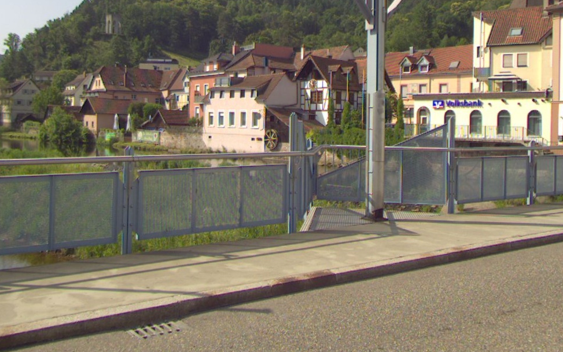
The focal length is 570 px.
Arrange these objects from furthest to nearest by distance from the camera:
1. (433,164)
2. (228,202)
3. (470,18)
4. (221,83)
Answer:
(221,83), (470,18), (433,164), (228,202)

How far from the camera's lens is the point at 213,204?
22.2 feet

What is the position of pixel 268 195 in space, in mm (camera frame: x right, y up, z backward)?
(-179, -230, -7196)

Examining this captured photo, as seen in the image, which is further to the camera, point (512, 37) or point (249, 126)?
point (249, 126)

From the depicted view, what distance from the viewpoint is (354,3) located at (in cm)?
805

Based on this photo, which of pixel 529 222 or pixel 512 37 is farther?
pixel 512 37

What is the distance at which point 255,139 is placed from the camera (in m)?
72.1

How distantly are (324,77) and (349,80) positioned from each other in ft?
16.8

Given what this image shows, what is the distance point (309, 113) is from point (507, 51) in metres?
24.2

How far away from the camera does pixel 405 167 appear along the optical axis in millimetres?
9347

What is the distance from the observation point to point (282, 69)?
238ft

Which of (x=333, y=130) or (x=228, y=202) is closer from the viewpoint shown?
(x=228, y=202)

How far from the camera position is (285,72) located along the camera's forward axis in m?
73.2

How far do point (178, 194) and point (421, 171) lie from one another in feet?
14.8

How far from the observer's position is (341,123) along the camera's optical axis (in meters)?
62.7

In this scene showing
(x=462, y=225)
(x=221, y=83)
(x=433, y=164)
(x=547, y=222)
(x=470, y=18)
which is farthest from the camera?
(x=221, y=83)

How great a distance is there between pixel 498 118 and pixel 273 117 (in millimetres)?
27165

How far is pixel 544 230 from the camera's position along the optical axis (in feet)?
25.5

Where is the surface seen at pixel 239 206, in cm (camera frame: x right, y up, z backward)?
(-52, -35, -693)

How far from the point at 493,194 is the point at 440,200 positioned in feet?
4.58

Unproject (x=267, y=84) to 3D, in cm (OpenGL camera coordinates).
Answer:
(-183, 1111, -7174)

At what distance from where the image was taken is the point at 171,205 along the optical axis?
6.37 meters

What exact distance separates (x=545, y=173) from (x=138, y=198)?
8244 millimetres
